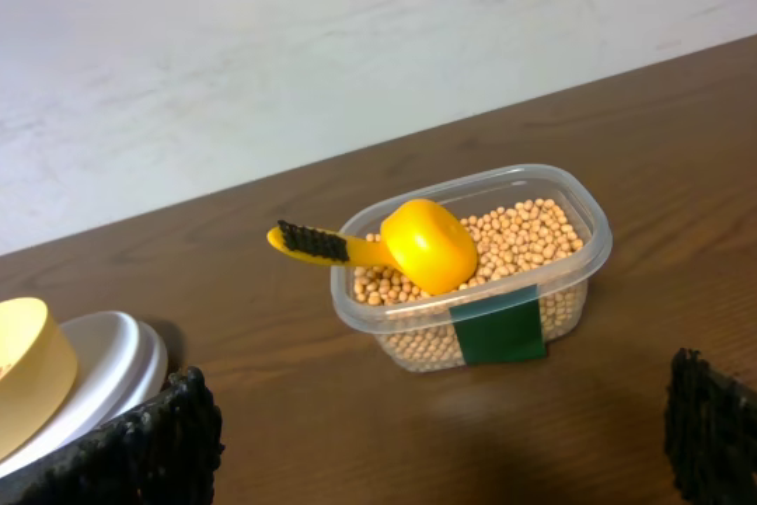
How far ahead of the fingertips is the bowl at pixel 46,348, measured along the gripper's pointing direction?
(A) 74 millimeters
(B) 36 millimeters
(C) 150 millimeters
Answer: C
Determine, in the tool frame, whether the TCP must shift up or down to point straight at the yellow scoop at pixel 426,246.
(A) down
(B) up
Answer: A
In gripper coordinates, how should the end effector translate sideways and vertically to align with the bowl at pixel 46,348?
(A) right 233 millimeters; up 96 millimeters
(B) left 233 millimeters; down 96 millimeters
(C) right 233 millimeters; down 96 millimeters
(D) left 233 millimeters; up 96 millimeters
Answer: B
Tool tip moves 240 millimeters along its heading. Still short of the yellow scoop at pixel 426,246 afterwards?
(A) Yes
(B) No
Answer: B
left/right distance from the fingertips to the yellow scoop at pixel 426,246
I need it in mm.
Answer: Left 3 millimeters
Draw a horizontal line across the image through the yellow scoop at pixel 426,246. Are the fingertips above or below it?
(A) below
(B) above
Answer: A
